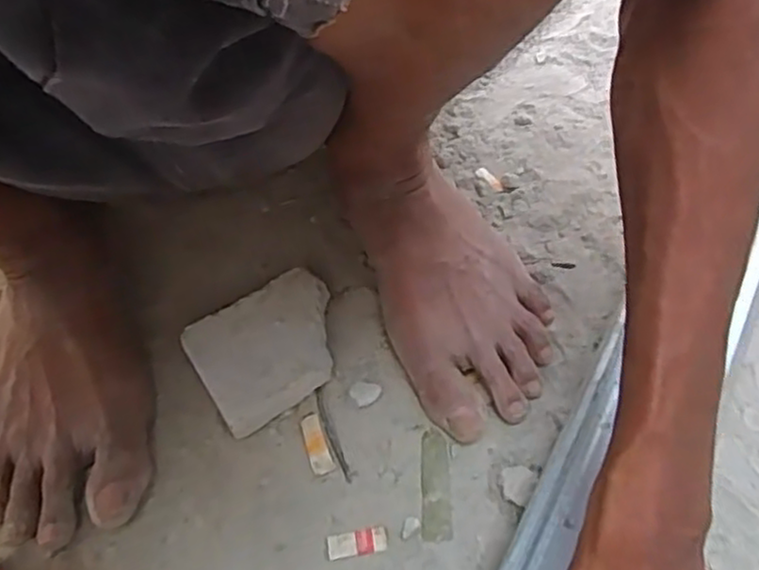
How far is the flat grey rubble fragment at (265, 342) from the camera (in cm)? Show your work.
Edges: (194, 371), (329, 294)
Actual size ~ 9.3 cm
Size in the image = sqrt((329 - 194)**2 + (371 - 294)**2) = 155 px
Focal length ~ 720 px
Distance = focal length * actual size / size in the image = 720 * 9.3 / 155 = 43.2 cm
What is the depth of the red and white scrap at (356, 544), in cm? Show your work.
Edges: (326, 549), (387, 538)
Actual size ~ 3.3 cm
Size in the image = sqrt((387 - 326)**2 + (549 - 538)**2) = 62 px
Distance = focal length * actual size / size in the image = 720 * 3.3 / 62 = 38.3 cm
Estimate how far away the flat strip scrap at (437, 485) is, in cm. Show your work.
Edges: (436, 429), (435, 542)
Actual size ~ 6.3 cm
Size in the image = sqrt((436 - 435)**2 + (542 - 429)**2) = 113 px
Distance = focal length * actual size / size in the image = 720 * 6.3 / 113 = 40.1 cm
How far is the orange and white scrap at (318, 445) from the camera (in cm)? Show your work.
Edges: (305, 415), (326, 476)
Actual size ~ 3.7 cm
Size in the image = sqrt((326 - 305)**2 + (476 - 415)**2) = 65 px
Distance = focal length * actual size / size in the image = 720 * 3.7 / 65 = 41.0 cm
